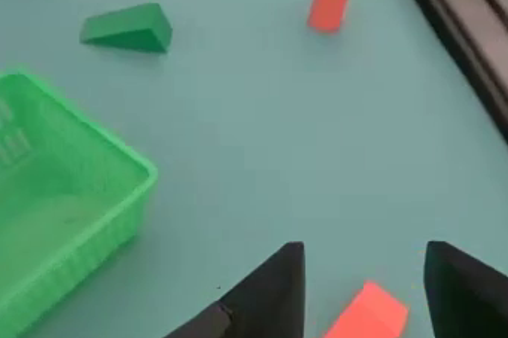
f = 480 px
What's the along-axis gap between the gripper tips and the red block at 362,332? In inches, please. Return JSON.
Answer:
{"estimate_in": 4.4}
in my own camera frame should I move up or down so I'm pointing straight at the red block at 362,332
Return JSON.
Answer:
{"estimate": "down"}
